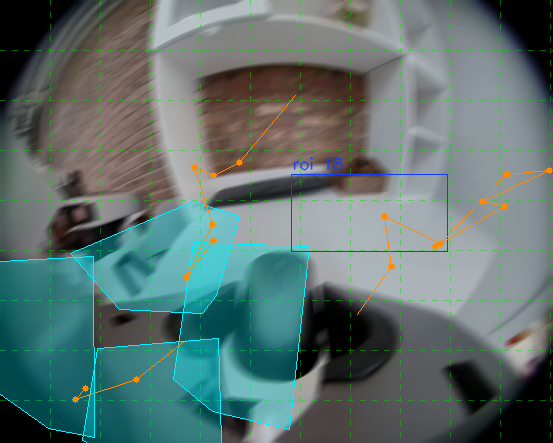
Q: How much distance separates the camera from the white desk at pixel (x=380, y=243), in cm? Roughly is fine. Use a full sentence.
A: From the lens, the white desk at pixel (x=380, y=243) is about 23 cm away.
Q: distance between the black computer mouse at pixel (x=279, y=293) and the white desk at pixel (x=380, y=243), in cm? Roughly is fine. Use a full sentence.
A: The distance from the black computer mouse at pixel (x=279, y=293) to the white desk at pixel (x=380, y=243) is 26 cm.
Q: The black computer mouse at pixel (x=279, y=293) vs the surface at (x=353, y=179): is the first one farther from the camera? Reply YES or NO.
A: NO.
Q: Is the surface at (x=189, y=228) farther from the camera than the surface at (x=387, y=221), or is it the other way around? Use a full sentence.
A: In terms of distance to the camera, between the surface at (x=189, y=228) and the surface at (x=387, y=221) the larger belongs to the surface at (x=189, y=228).
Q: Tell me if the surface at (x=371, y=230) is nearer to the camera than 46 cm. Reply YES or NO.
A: YES.
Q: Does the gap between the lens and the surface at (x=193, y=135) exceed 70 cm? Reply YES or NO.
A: NO.
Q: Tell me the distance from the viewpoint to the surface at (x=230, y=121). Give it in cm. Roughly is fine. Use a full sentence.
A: Along the camera's viewing axis, the surface at (x=230, y=121) is 47 cm out.
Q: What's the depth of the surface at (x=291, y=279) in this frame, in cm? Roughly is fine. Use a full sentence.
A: As far as I can tell, the surface at (x=291, y=279) is 10 cm from the camera.
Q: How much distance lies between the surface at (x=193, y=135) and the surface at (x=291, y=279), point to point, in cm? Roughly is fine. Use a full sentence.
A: distance from the surface at (x=193, y=135) to the surface at (x=291, y=279) is roughly 54 cm
